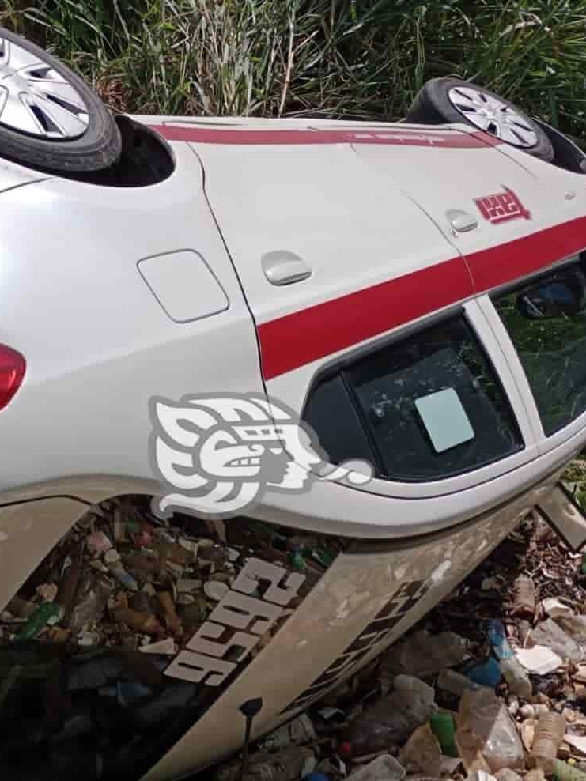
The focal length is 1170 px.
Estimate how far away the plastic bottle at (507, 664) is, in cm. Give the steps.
Edge pixels: (490, 621), (527, 698)
Physical size ≈ 25.5 cm
Size in pixels = √((527 − 490)² + (698 − 621)²) = 85 px
Depth = focal length × physical size ÷ size in pixels = 1170 × 25.5 ÷ 85 = 351.0 cm
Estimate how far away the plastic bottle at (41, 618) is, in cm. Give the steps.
Edge pixels: (55, 602), (24, 638)
Physical size ≈ 7.8 cm
Size in pixels = √((55 − 24)² + (638 − 602)²) = 48 px
Depth = focal length × physical size ÷ size in pixels = 1170 × 7.8 ÷ 48 = 190.1 cm
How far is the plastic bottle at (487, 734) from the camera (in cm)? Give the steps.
Edge pixels: (490, 689), (490, 771)
Physical size ≈ 22.1 cm
Size in pixels = 771 − 689 = 82 px
Depth = focal length × physical size ÷ size in pixels = 1170 × 22.1 ÷ 82 = 315.3 cm
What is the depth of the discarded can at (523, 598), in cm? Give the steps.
Edge pixels: (526, 574), (520, 617)
Physical size ≈ 14.0 cm
Size in pixels = √((526 − 520)² + (617 − 574)²) = 43 px
Depth = focal length × physical size ÷ size in pixels = 1170 × 14.0 ÷ 43 = 380.9 cm
